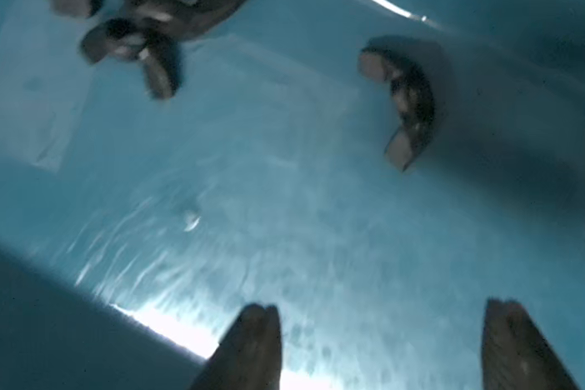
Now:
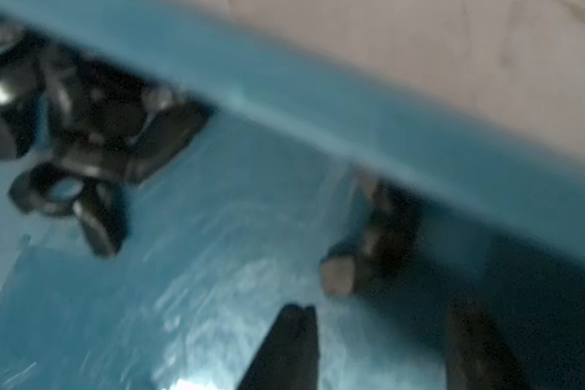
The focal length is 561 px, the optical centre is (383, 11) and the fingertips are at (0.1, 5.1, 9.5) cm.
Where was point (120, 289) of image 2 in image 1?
[172, 127]
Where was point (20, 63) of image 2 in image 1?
out of view
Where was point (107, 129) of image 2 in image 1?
out of view
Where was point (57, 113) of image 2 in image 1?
out of view
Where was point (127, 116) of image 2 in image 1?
out of view
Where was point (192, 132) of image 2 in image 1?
out of view
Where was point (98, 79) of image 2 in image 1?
out of view
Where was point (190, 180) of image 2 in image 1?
[235, 44]
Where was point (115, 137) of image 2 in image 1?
out of view
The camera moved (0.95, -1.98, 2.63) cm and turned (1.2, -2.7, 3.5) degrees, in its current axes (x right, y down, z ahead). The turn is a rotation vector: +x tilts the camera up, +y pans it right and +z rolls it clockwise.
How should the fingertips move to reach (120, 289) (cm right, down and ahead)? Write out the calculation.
Match in image 1: (172, 127)
Lens distortion: small
Corrected for the turn = (172, 127) rotated by (-1.2, 2.7, -3.5) degrees = (208, 149)
Disparity in y = 149 − 289 = -140 px
Pixels from centre = 149 − 11 = 138 px
Depth = (focal length × move down − pixels from centre × move ahead) / disparity = (561 × (-1.98) − 138 × 2.63) / (-140) = (-1110.78 − 362.94) / (-140) = -1473.72 / (-140) = 10.5 cm
Right of the camera ≈ -4.9 cm
Down from the camera ≈ 4.9 cm
From the fingertips = (right, down, depth) − fingertips = (-4.9, 4.9, 10.5) − (0.1, 5.1, 9.5) = (-5.0, -0.2, 1.0) cm
Between the fingers? no
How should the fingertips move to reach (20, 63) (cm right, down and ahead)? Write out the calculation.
Match in image 1: out of view, so can't triangulate
Estimated depth ≈ 10.3 cm
Right of the camera = (x − centre x) × depth / focal length = (20 − 383) × 10.3 / 561 = -6.7 cm
Down from the camera = (y − centre y) × depth / focal length = (63 − 11) × 10.3 / 561 = 1.0 cm
From the fingertips = (right, down, depth) − fingertips = (-6.7, 1.0, 10.3) − (0.1, 5.1, 9.5) = (-6.8, -4.1, 0.8) cm
Between the fingers? no
